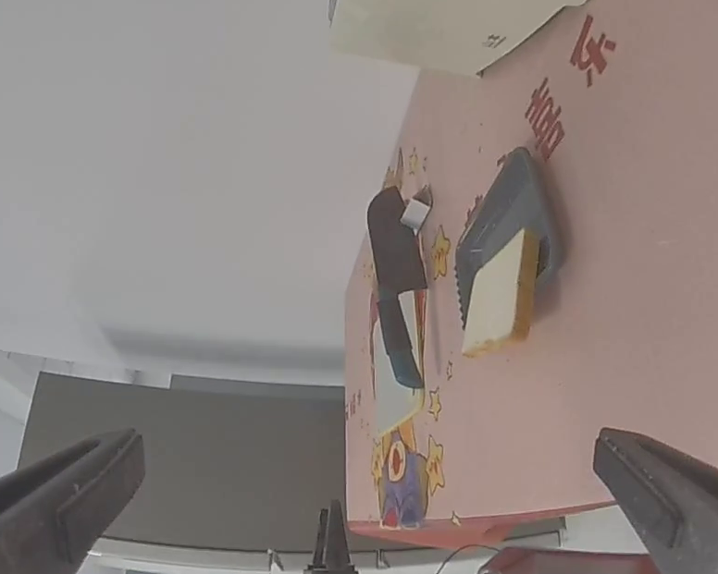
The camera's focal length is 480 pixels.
Along the camera's viewing axis, the spot at (36, 331) is 158.7 cm out.
From where the picture was taken, the spot at (167, 248) is about 110.2 cm away.
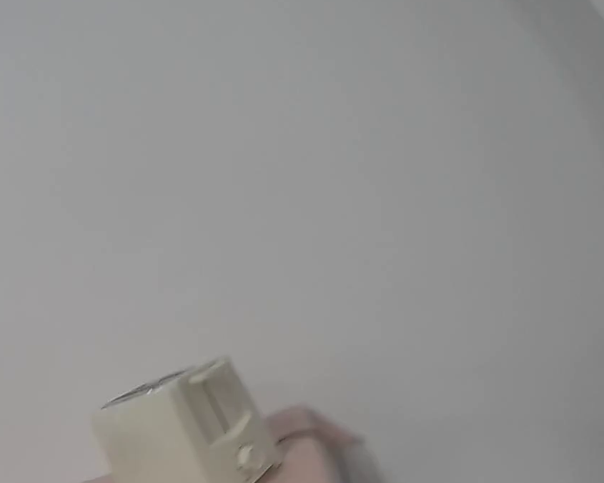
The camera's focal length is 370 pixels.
Along the camera's viewing axis, the spot at (188, 341) is 53.8 cm out.
From where the picture was taken, the spot at (17, 185) is about 57.7 cm away.
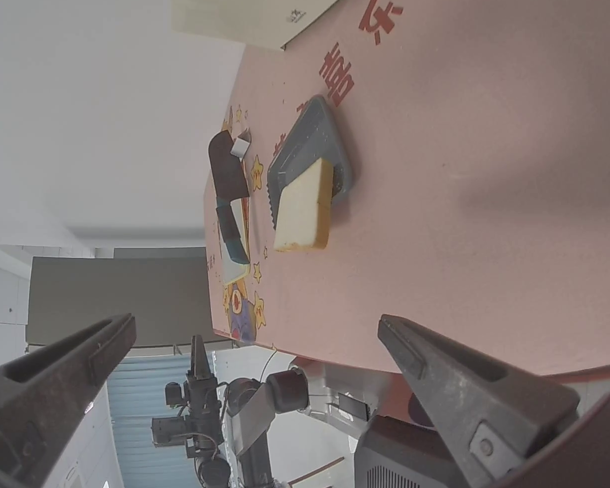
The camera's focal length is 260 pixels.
Along the camera's viewing axis, the spot at (67, 154) is 59.7 cm out.
From where the picture was taken, the spot at (107, 283) is about 109.3 cm away.
